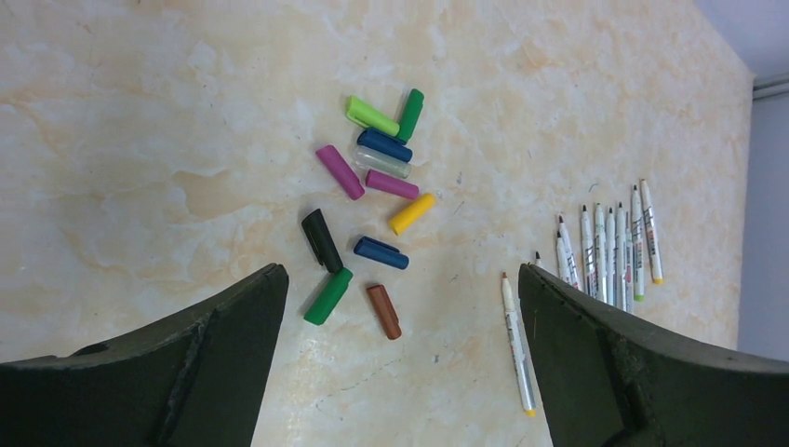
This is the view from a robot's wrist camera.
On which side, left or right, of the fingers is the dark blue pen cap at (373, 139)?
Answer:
left
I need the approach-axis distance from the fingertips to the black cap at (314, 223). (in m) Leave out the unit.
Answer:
0.082
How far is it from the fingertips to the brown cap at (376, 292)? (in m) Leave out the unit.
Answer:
0.131
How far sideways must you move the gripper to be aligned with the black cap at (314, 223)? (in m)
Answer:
left by 0.055
